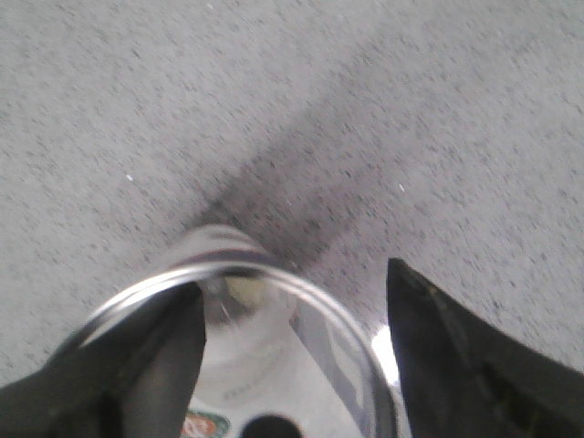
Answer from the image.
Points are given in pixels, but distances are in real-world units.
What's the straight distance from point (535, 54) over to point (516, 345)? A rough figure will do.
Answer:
30 cm
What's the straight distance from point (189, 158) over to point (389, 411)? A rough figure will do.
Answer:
23 cm
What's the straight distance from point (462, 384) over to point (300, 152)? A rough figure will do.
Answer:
25 cm
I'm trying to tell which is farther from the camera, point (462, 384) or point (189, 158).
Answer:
point (189, 158)
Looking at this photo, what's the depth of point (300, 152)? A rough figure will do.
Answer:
32 cm
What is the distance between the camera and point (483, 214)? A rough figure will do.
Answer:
30 cm
